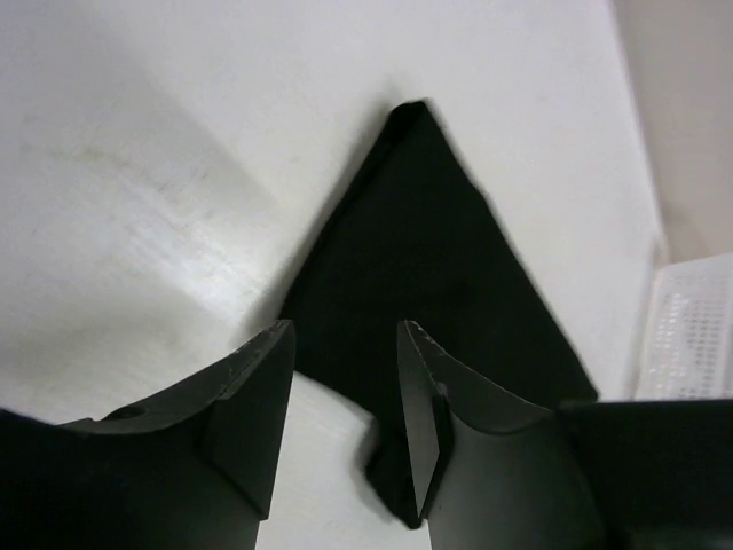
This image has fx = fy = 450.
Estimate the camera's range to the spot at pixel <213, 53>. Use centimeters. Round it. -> About 18 centimeters from the camera.
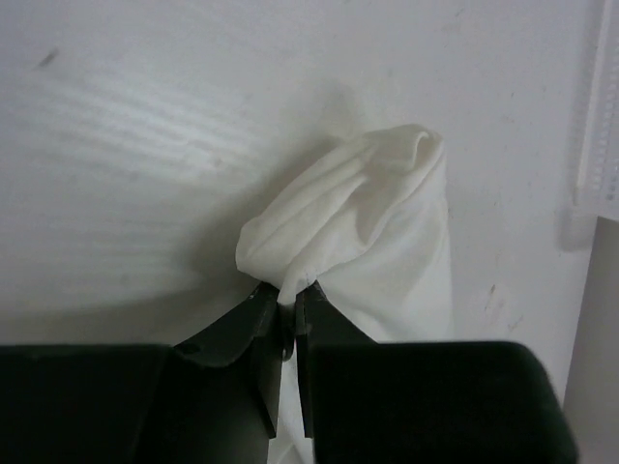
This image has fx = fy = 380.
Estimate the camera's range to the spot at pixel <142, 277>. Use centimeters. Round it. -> About 12 centimeters from the camera.
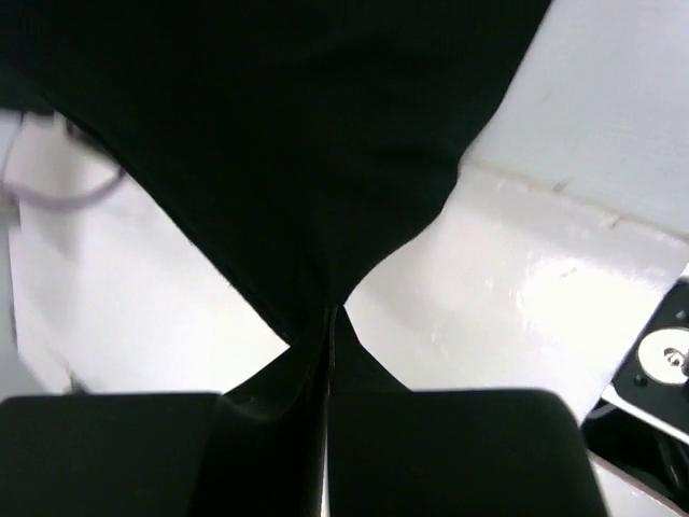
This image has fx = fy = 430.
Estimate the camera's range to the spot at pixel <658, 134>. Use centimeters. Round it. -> About 20 centimeters from the camera.
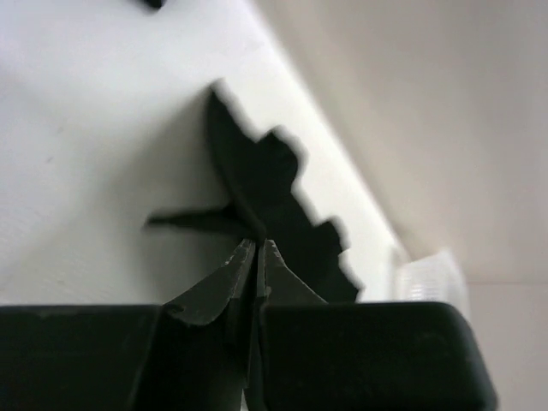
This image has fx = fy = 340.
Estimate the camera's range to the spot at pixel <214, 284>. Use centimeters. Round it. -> About 9 centimeters from the camera.
